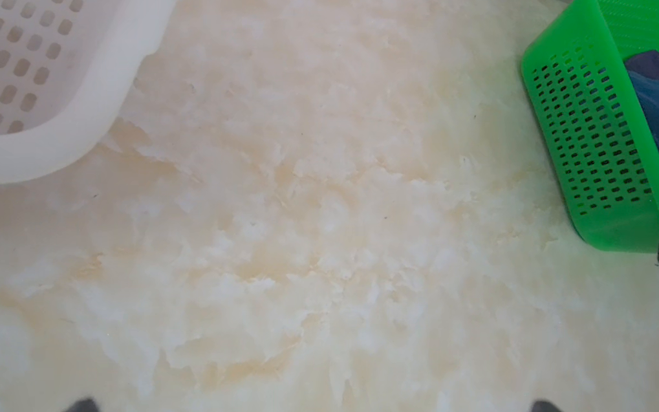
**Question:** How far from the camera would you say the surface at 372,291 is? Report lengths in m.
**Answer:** 0.295 metres.

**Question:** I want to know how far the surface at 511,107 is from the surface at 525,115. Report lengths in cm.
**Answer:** 1.9 centimetres.

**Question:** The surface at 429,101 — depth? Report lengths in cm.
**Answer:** 36.6 centimetres.

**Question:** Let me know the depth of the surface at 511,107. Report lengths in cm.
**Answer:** 41.9 centimetres.

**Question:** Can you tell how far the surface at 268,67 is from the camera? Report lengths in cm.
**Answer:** 29.7 centimetres.

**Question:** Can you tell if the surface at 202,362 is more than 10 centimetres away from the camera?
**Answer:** Yes.

